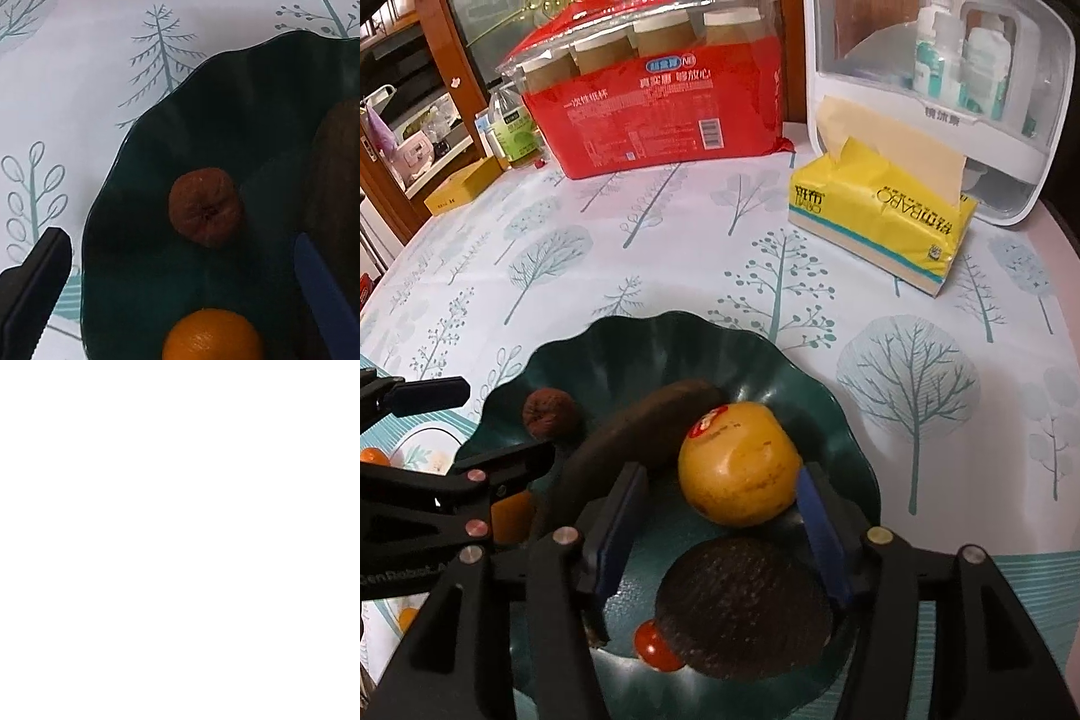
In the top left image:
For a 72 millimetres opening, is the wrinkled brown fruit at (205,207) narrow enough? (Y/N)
Y

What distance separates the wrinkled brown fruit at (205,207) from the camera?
about 136 millimetres

